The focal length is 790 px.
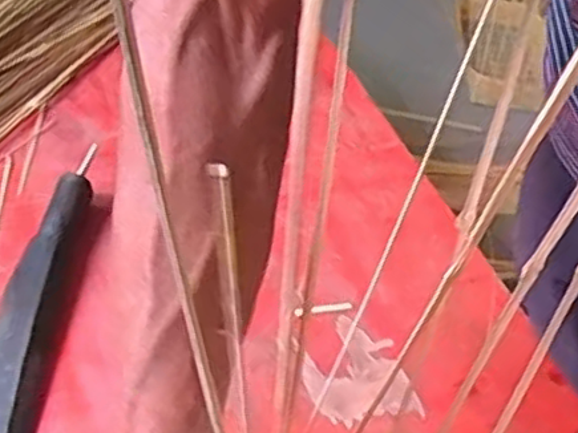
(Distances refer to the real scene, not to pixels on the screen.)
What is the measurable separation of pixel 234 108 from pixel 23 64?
0.557m

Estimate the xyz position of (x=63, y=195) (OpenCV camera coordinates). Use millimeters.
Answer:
(-192, -18, 658)

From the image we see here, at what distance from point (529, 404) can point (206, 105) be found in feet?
1.426

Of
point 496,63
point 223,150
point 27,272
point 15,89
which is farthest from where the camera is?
point 496,63

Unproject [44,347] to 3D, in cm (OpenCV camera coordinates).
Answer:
(-18.0, 9.6, 57.3)

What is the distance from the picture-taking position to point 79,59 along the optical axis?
0.848 m

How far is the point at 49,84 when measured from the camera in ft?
2.654

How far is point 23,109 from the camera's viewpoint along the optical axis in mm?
778

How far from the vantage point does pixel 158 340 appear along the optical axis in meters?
0.323

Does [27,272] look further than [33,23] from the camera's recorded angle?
No

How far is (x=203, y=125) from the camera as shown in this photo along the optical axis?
1.033ft

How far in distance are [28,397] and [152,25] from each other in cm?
33.6

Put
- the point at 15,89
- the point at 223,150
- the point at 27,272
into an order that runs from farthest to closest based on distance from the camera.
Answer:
1. the point at 15,89
2. the point at 27,272
3. the point at 223,150

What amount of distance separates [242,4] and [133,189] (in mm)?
86

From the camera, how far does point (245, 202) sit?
0.331m

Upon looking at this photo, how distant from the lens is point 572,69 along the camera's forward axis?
0.292m

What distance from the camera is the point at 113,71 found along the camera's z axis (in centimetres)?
86.1

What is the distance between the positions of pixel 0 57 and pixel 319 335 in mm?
437

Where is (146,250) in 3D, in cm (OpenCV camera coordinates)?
(-5.8, 1.4, 31.7)

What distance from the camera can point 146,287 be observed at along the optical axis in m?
0.320

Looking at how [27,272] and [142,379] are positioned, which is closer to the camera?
[142,379]

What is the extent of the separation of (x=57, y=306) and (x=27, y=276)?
1.45 inches

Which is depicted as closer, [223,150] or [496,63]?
[223,150]
